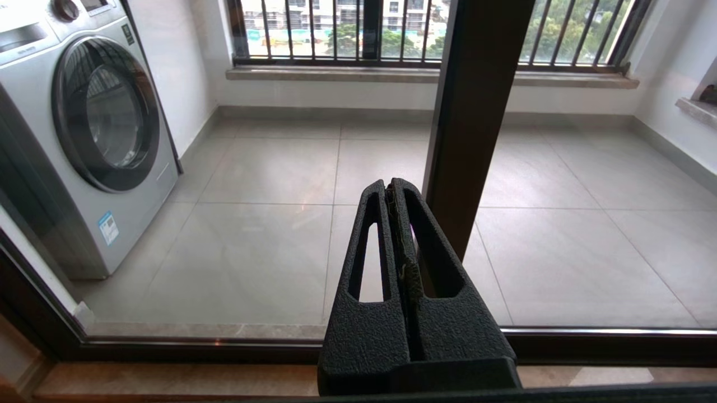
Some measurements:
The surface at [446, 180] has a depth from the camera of 0.62 metres.
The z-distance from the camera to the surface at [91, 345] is 0.99 metres.
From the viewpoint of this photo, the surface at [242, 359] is 0.97 metres away.
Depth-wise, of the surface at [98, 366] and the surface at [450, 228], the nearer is the surface at [450, 228].
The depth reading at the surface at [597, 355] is 1.01 metres.
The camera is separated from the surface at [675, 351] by 1.08 metres.
